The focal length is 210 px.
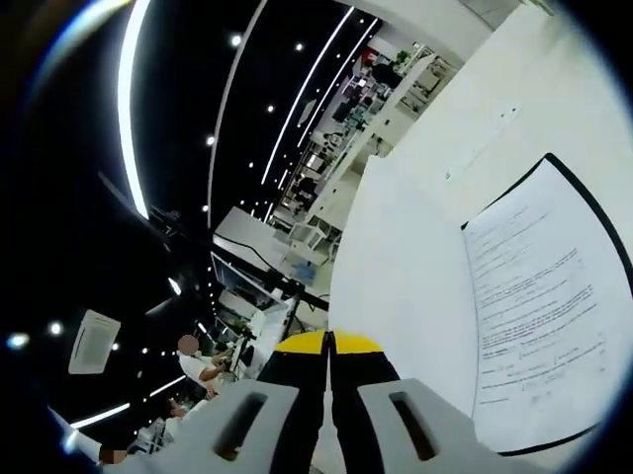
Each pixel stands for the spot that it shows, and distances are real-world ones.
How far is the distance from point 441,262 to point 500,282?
12.3cm

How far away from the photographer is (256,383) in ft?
0.187

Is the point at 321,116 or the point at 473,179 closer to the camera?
the point at 473,179

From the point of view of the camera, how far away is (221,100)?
209.4 centimetres

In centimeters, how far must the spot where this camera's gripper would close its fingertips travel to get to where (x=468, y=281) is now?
19.9

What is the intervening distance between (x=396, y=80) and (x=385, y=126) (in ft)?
7.772

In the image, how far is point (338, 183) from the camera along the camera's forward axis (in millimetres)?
2572

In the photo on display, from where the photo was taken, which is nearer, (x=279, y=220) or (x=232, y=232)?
(x=232, y=232)

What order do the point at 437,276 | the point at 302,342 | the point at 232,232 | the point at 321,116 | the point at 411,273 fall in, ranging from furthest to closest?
1. the point at 321,116
2. the point at 232,232
3. the point at 411,273
4. the point at 437,276
5. the point at 302,342

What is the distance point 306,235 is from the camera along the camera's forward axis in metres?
3.472

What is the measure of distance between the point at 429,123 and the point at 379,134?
161.2 cm

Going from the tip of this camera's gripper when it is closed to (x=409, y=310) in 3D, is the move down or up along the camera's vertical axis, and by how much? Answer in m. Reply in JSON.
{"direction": "down", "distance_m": 0.048}

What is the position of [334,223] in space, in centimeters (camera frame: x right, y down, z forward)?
(14.4, -26.2, 300.7)

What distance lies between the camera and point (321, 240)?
3.399 meters

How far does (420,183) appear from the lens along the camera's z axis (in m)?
0.489

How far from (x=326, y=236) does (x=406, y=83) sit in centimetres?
251.6

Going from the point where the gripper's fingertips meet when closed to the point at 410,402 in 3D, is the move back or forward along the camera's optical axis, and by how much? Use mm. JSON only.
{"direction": "back", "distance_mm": 78}

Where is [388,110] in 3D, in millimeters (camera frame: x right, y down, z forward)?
(705, -1468, 1915)

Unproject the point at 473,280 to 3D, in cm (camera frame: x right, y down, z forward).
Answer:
(18.3, 4.8, 20.8)

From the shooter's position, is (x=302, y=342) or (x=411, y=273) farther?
(x=411, y=273)

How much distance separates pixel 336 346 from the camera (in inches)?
3.65

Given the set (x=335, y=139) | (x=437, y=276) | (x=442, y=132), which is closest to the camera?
(x=437, y=276)

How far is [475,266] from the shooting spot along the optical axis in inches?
8.47

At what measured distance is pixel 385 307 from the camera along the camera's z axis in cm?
37.1

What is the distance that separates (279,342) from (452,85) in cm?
107.7

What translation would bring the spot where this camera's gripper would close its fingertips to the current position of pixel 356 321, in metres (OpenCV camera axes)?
(0.067, 0.116, 0.314)

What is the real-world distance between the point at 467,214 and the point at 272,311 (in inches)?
23.68
